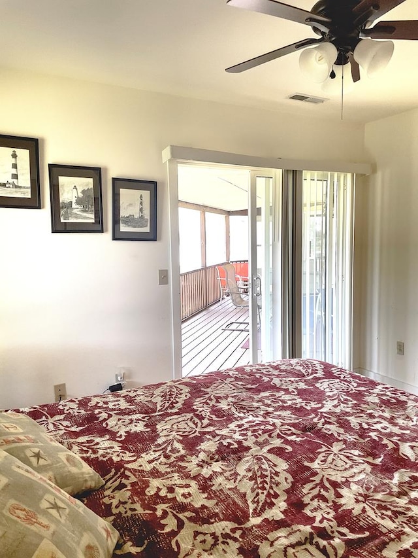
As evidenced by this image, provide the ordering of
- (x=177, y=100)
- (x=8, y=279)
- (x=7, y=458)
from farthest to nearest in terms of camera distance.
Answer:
(x=177, y=100), (x=8, y=279), (x=7, y=458)

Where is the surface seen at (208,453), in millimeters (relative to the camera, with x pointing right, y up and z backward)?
(-3, -604, -1300)

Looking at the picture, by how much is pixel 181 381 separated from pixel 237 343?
3.37m

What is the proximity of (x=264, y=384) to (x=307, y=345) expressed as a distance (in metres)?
1.88

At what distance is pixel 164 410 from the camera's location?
166 cm

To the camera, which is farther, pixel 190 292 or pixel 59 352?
pixel 190 292

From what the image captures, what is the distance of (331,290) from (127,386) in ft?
7.12

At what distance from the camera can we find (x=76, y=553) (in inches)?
30.2

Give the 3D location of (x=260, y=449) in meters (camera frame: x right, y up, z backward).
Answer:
(0.18, -0.60, -1.32)

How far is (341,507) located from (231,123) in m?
2.88

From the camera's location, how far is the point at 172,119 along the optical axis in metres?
2.94

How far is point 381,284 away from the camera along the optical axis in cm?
371

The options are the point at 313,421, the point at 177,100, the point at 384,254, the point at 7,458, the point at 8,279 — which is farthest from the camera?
the point at 384,254

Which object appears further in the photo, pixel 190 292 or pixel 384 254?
pixel 190 292

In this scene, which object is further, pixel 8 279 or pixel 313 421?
pixel 8 279

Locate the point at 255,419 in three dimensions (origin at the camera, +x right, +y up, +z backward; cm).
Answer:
(19, -58, -154)

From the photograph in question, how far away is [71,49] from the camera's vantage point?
218cm

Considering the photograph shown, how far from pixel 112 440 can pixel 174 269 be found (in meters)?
1.75

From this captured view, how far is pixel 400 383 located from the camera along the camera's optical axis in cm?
357

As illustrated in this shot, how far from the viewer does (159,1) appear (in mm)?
1738

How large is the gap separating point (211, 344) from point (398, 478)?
414cm

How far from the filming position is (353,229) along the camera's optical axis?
3.75 meters

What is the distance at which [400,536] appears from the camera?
92 centimetres
